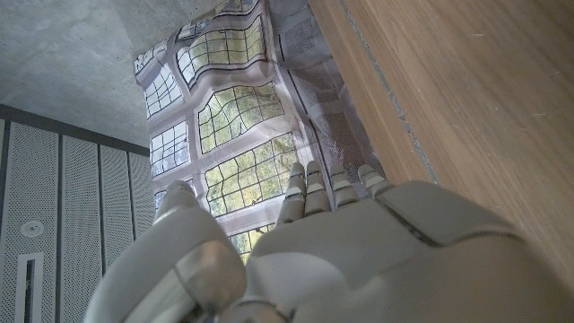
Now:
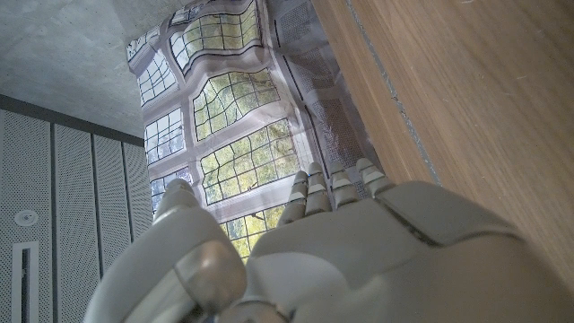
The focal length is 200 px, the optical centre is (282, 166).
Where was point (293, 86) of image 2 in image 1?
[298, 100]
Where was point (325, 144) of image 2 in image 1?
[329, 158]
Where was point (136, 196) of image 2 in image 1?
[141, 207]
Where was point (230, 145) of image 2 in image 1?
[234, 159]
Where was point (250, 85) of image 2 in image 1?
[255, 99]
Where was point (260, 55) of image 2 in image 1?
[265, 69]
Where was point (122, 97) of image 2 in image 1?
[129, 108]
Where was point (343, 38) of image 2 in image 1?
[347, 54]
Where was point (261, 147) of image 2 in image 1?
[265, 161]
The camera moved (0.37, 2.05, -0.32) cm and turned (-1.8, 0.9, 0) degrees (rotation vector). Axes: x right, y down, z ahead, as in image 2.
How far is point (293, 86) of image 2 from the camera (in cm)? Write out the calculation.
In image 1: (298, 100)
Lens distortion: small, but non-square pixels can throw off triangulation
Depth by eye ~ 64.4 cm
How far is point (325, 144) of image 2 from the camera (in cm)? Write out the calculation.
In image 1: (329, 158)
Lens distortion: small
With the camera's turn undone = (329, 158) rotated by (1.8, -0.9, 0) degrees = (326, 152)
Disparity in y = 152 - 144 = 8 px, too small to triangulate
Depth by eye ~ 56.8 cm
